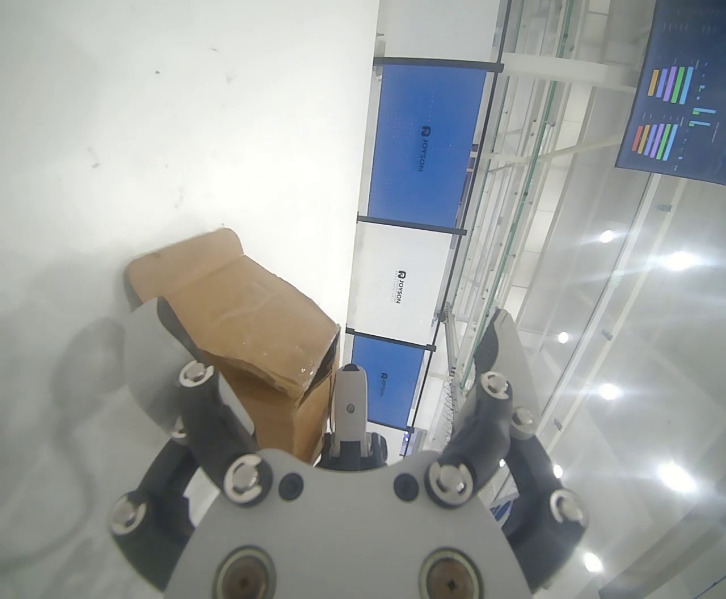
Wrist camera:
Pixel x=350, y=129 — depth? Use m.
Answer:
~0.38m
Need depth of pixel x=367, y=205 from the camera. Use m.
Answer:
~3.13m
What's the depth to pixel x=614, y=216? Use m.
Answer:
~3.46m
Seen from the camera, which is farther off, pixel x=627, y=380 or pixel x=624, y=43?
Answer:
pixel x=627, y=380
